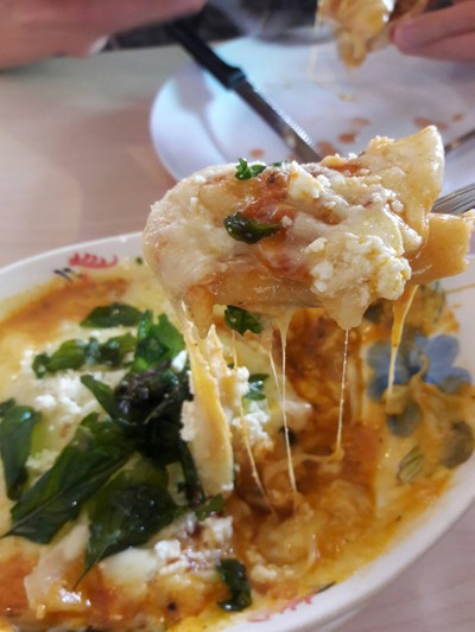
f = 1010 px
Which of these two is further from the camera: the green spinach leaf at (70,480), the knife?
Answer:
the knife
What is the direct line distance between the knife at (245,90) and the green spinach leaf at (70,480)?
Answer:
250 mm
